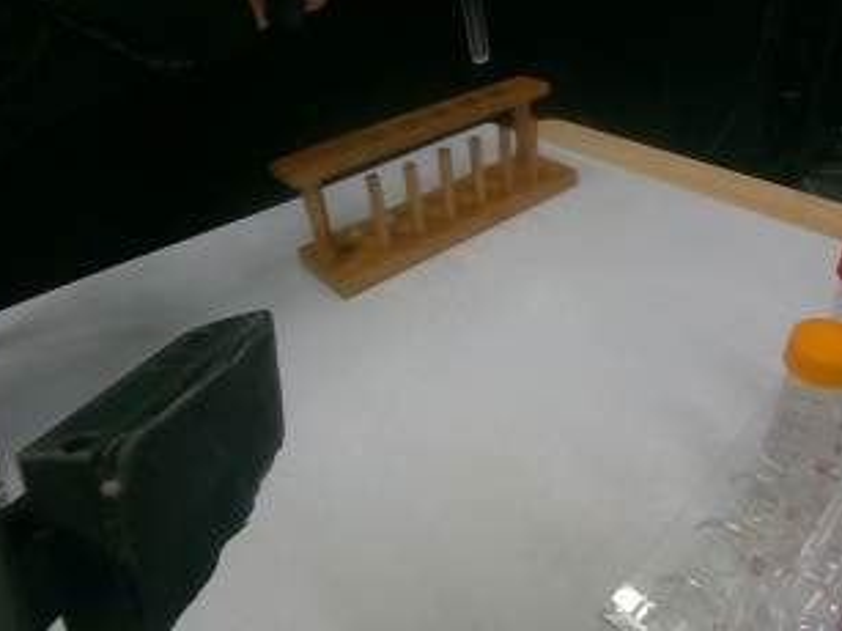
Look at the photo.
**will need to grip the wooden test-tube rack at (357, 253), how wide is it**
Just about 9.9 cm.

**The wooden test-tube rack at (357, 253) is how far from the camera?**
The wooden test-tube rack at (357, 253) sits about 43.6 cm away.

